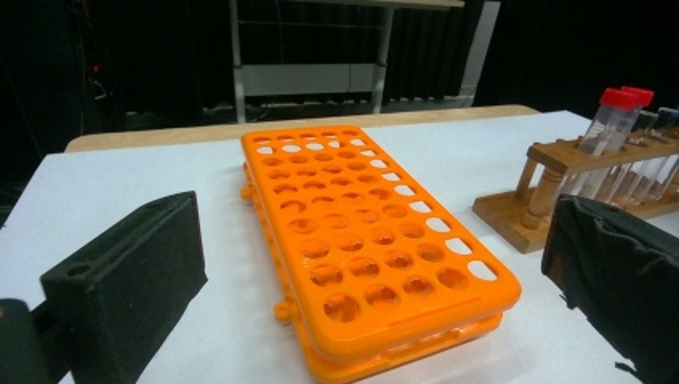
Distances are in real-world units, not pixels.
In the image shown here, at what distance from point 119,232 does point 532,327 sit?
0.826ft

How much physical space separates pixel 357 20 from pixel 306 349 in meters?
2.142

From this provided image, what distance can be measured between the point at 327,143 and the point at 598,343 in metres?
0.257

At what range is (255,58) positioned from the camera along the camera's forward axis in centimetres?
191.9

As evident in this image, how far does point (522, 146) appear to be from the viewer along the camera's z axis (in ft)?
1.615

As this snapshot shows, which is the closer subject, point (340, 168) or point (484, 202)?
point (340, 168)

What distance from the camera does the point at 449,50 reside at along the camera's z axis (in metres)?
2.466

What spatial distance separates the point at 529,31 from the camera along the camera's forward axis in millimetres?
1314

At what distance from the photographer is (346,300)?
18.1 centimetres

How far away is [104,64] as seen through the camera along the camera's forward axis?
5.694 ft

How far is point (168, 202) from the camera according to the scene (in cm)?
8.0

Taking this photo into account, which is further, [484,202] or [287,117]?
[287,117]

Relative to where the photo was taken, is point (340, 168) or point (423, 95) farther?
point (423, 95)

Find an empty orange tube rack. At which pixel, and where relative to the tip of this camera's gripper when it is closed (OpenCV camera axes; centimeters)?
(369, 240), offset (0.9, 2.4, 10.7)

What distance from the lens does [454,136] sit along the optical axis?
0.502 meters

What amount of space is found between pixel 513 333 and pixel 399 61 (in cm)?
237.5

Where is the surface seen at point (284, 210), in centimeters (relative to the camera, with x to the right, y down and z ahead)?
(-3.8, 1.3, 24.3)

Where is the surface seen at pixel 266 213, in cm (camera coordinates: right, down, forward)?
(-5.0, 1.5, 24.3)
